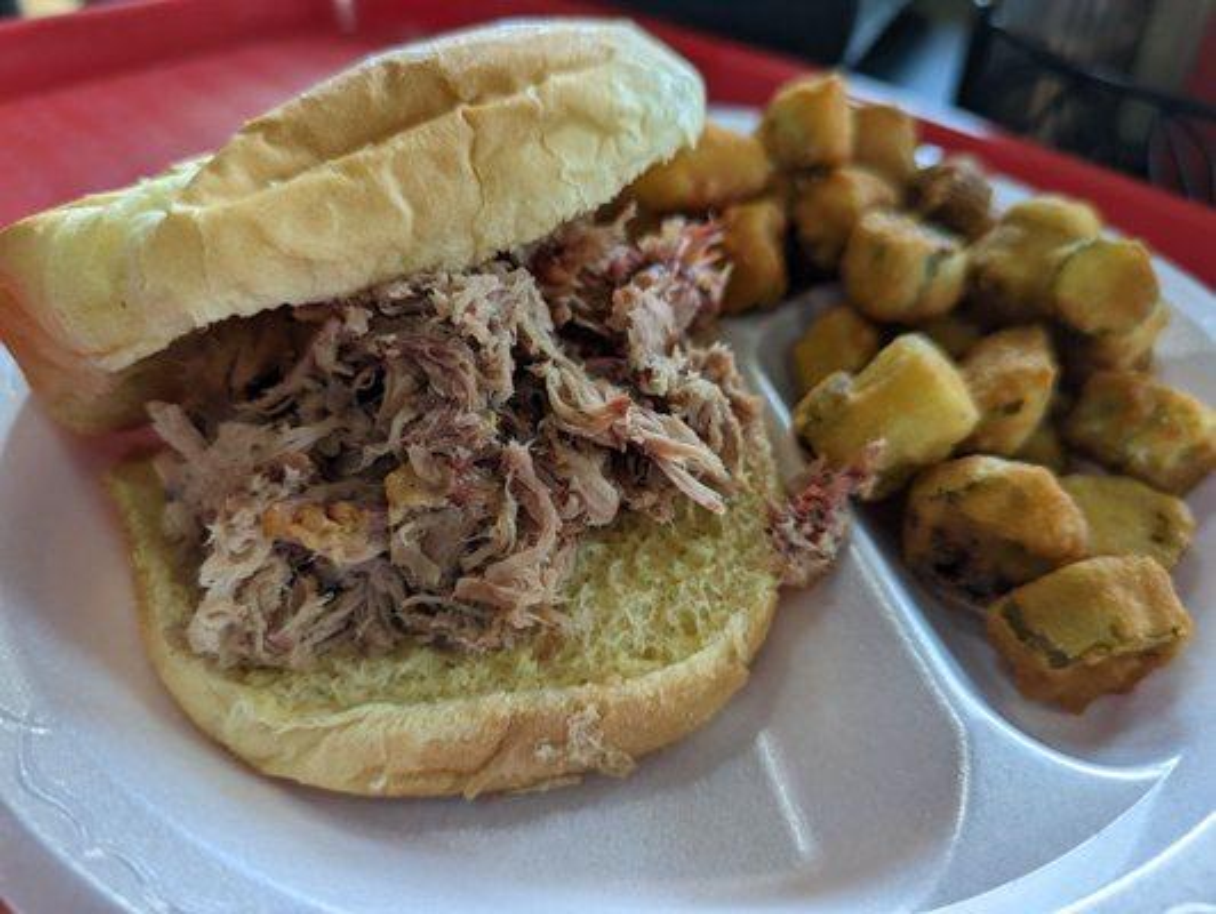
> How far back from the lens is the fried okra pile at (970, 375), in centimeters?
About 28.0 centimeters.
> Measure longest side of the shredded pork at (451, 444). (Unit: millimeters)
About 92 millimeters.
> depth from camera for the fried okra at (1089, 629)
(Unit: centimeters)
About 25.2 centimeters.
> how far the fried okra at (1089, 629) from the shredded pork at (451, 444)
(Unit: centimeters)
About 10.4 centimeters.
